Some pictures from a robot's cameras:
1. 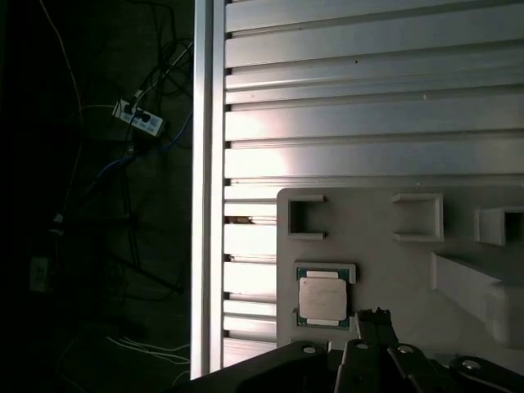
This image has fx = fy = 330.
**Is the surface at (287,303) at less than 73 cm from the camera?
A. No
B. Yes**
B.

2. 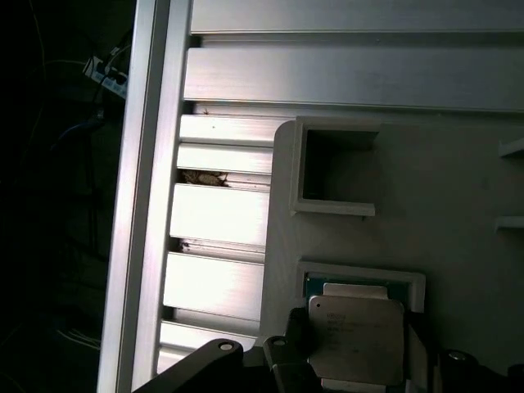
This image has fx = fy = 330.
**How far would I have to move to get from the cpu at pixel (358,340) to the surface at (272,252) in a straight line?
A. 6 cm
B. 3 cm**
A.

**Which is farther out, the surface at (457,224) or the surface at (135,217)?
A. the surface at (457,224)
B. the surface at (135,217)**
B.

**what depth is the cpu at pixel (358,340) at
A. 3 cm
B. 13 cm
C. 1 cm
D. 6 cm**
B.

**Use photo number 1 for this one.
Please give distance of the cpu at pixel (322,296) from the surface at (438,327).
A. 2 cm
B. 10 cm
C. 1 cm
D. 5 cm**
B.

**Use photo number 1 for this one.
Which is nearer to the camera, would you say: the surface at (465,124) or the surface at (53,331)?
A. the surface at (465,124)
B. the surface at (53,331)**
A.

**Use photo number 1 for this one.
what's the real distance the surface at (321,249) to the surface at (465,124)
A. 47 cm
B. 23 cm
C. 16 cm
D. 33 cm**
C.

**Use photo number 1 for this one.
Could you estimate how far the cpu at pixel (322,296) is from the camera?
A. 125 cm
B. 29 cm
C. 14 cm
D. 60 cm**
B.

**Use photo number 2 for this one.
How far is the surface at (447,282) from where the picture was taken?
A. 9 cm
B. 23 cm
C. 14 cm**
C.

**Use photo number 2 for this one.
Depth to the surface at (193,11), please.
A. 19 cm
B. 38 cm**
A.

